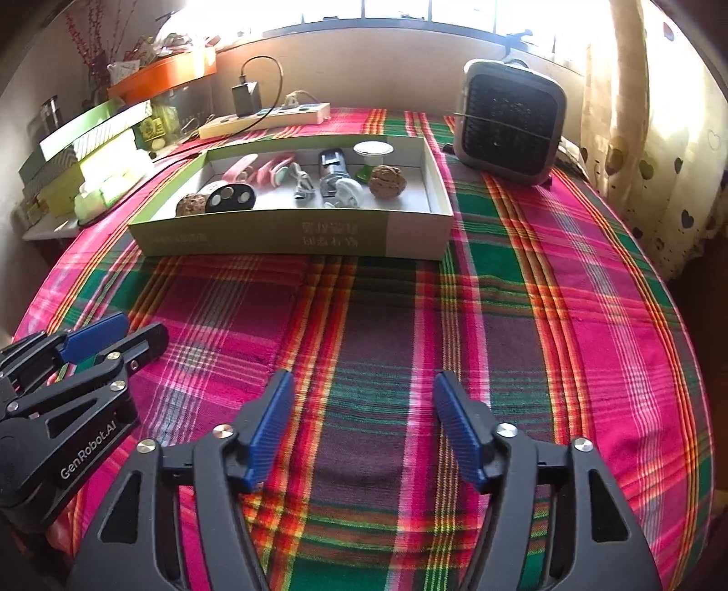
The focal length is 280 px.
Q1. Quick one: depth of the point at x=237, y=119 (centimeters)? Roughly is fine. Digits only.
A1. 39

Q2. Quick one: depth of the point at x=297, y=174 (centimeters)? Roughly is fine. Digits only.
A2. 23

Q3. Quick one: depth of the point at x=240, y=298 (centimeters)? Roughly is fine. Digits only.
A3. 16

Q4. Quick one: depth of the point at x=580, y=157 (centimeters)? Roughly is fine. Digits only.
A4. 31

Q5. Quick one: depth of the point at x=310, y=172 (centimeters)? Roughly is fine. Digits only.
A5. 25

